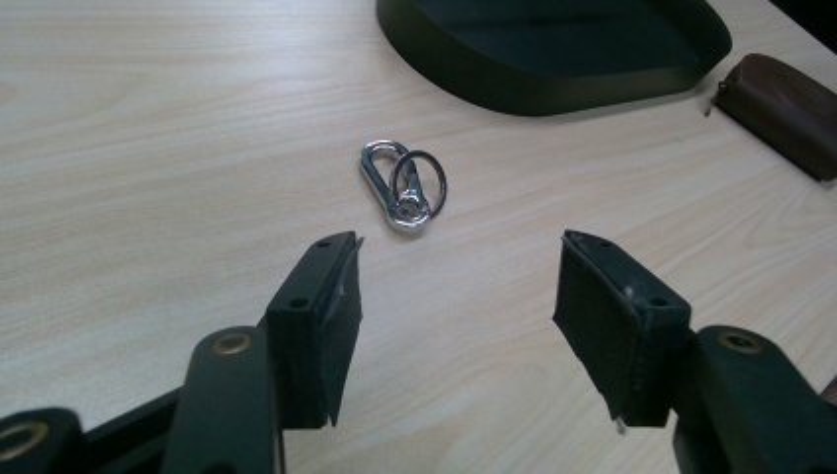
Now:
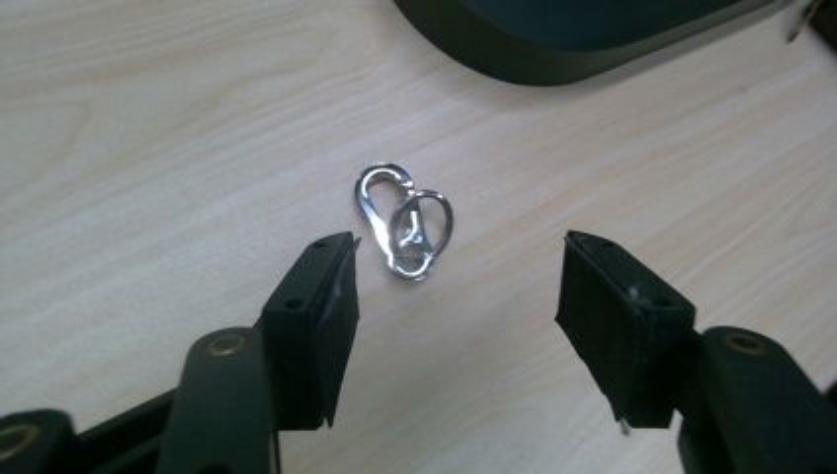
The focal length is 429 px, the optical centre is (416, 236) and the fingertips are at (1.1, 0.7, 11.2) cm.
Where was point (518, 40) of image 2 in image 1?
[494, 62]
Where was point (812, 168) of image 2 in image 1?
[753, 200]
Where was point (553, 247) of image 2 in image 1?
[538, 227]
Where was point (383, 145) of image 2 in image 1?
[385, 134]
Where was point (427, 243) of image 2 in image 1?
[423, 200]
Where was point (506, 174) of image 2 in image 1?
[490, 169]
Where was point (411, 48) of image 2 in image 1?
[409, 78]
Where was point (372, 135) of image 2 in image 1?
[375, 126]
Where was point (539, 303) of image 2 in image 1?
[530, 270]
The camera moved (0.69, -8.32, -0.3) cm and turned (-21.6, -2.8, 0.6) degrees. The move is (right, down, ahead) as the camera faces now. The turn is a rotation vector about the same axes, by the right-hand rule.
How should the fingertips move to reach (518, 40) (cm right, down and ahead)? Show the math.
In image 1: (494, 62)
Lens distortion: small
With the camera's turn undone = (494, 62) rotated by (21.6, 2.8, -0.6) degrees = (538, -179)
Parallax in y = -179 - 40 = -219 px
Pixels from centre = -179 - 236 = -415 px
Depth = (focal length · move down - pixels from centre · move ahead) / parallax = (429 · (-8.32) - (-415) · (-0.3)) / (-219) = (-3569.28 - 124.5) / (-219) = -3693.78 / (-219) = 16.9 cm
Right of the camera = (x - centre x) · depth / focal length = (518 - 416) · 16.9 / 429 = 4.0 cm
Down from the camera = (y - centre y) · depth / focal length = (40 - 236) · 16.9 / 429 = -7.7 cm
Offset = (right, down, depth) - fingertips = (4.0, -7.7, 16.9) - (1.1, 0.7, 11.2) = (2.9, -8.4, 5.7) cm
Between the fingers? no
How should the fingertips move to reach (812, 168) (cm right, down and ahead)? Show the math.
In image 1: (753, 200)
Lens distortion: small
With the camera's turn undone = (753, 200) rotated by (21.6, 2.8, -0.6) degrees = (830, 13)
Parallax in y = 13 - 168 = -155 px
Pixels from centre = 13 - 236 = -223 px
Depth = (focal length · move down - pixels from centre · move ahead) / parallax = (429 · (-8.32) - (-223) · (-0.3)) / (-155) = (-3569.28 - 66.9) / (-155) = -3636.18 / (-155) = 23.5 cm
Right of the camera ≈ 21.9 cm
Down from the camera ≈ -3.7 cm
Offset = (right, down, depth) - fingertips = (21.9, -3.7, 23.5) - (1.1, 0.7, 11.2) = (20.8, -4.4, 12.3) cm
Between the fingers? no
